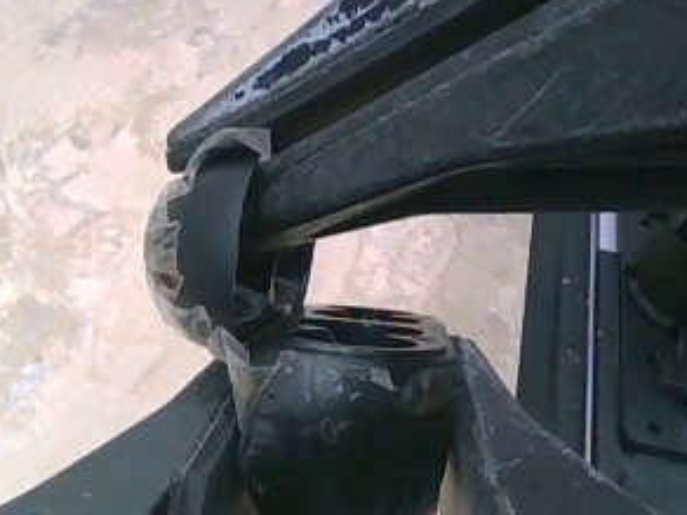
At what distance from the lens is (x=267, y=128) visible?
0.336 feet

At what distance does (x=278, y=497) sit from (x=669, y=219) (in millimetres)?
384

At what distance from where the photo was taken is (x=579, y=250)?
0.526 metres

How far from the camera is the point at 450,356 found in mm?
120

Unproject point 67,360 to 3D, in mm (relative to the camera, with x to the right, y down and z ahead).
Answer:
(-130, 48, 445)

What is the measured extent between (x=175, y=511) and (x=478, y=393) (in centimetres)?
4.4

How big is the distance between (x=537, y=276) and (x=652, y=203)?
392mm

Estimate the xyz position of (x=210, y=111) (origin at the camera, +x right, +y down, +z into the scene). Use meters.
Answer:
(-0.015, -0.017, 0.105)

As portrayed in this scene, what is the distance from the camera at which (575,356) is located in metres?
0.474

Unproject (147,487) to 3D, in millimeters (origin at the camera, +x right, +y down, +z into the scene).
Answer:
(-18, 21, 85)

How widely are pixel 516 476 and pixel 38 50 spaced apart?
1.901 ft

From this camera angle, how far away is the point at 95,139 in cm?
54.9

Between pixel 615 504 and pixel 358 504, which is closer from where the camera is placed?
pixel 615 504

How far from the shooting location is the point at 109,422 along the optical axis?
1.395ft

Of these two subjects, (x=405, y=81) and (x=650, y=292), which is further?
(x=650, y=292)

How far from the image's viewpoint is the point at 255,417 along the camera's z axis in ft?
0.340

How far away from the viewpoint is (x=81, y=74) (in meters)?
0.589

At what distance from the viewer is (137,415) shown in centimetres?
42.9

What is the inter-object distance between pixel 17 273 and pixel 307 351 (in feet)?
1.343

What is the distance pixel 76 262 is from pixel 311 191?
41.0 centimetres

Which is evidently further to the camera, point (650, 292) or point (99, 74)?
point (99, 74)

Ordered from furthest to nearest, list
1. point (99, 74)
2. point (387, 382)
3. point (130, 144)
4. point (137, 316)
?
1. point (99, 74)
2. point (130, 144)
3. point (137, 316)
4. point (387, 382)

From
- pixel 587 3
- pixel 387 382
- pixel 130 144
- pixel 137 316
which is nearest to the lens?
pixel 587 3
